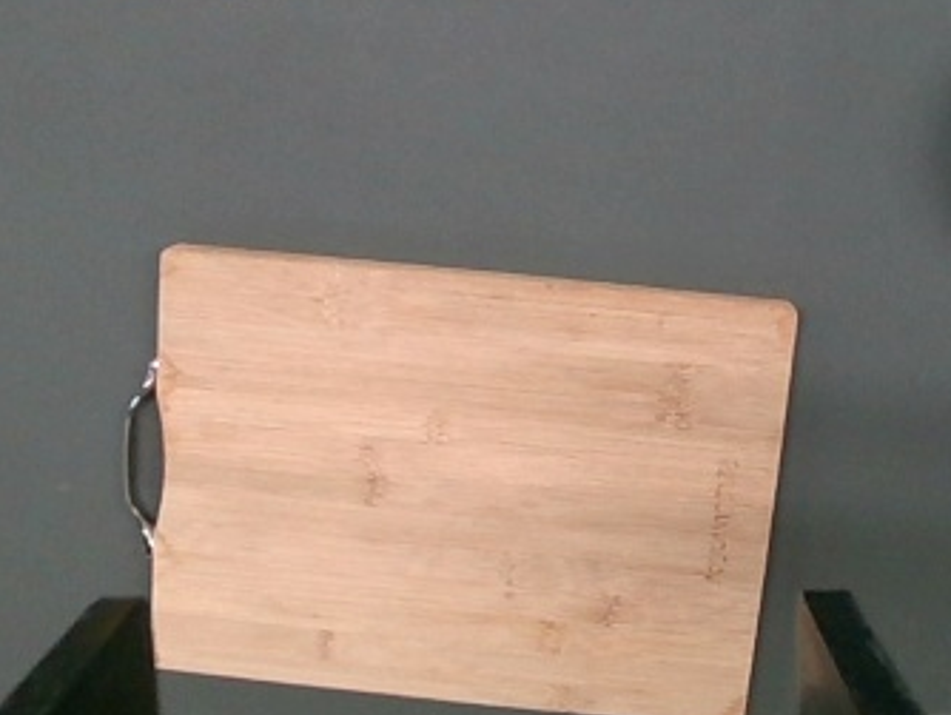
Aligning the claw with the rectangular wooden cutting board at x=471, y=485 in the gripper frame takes 1.3 inches left and 3.9 inches down.
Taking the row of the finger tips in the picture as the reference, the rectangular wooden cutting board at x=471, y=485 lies above it.
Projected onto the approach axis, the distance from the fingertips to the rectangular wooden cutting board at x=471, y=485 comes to 16.3 inches.
